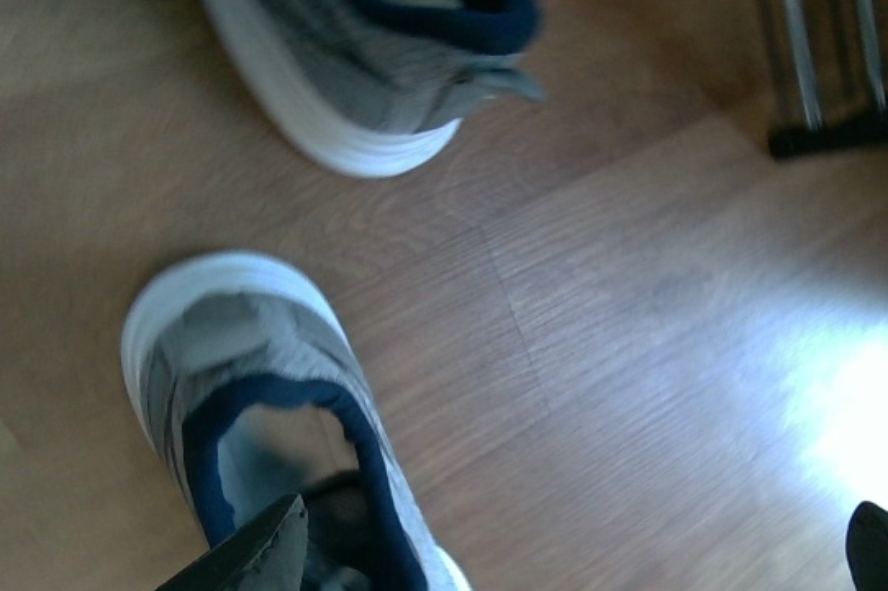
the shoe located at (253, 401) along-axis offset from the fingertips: 8.8 centimeters.
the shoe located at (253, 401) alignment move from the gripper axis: 9.0 centimeters left, then 3.5 centimeters down.
